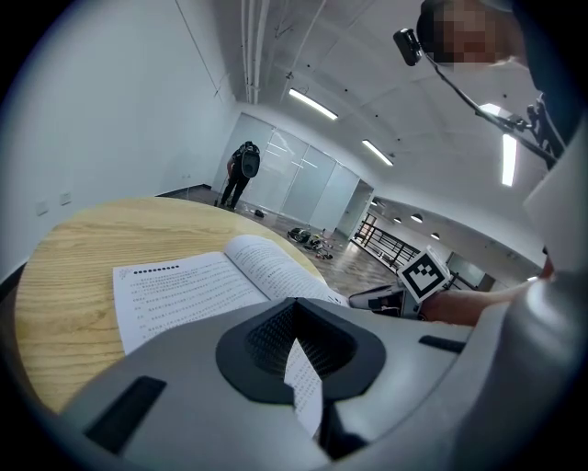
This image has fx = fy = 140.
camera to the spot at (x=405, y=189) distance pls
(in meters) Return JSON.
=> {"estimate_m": 3.968}
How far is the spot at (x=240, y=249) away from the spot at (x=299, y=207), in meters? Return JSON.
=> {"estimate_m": 4.397}
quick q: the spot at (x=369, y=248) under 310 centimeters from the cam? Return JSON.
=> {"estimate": false}
